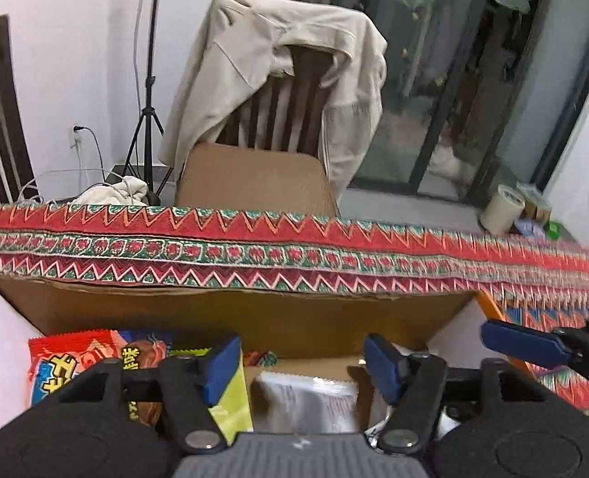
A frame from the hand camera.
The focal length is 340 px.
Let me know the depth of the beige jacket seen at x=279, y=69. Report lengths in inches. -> Around 32.3 in
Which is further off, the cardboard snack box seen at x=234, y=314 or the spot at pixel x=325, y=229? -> The spot at pixel x=325, y=229
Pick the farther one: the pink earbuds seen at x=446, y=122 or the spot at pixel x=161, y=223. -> Not found
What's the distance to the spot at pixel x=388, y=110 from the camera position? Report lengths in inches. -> Around 76.5 in
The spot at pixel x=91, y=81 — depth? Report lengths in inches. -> Around 43.8 in
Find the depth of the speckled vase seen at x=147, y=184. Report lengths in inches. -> Not visible
